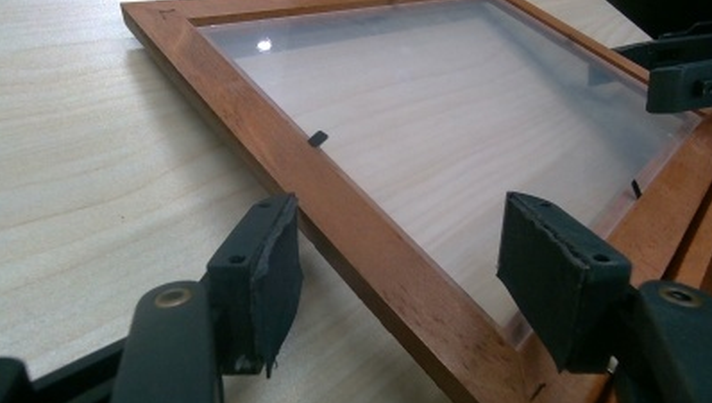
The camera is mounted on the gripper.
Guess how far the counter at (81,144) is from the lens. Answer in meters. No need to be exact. The counter at (81,144) sits 0.13m from the camera.
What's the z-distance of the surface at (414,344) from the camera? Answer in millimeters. The camera is separated from the surface at (414,344) by 88mm.
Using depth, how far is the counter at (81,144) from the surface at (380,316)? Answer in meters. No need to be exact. Between the counter at (81,144) and the surface at (380,316), the distance is 0.11m.
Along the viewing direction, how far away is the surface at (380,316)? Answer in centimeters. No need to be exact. Measured from the camera, the surface at (380,316) is 9cm away.
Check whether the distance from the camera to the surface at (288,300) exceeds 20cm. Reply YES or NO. NO.
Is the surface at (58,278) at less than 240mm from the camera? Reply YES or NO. YES.
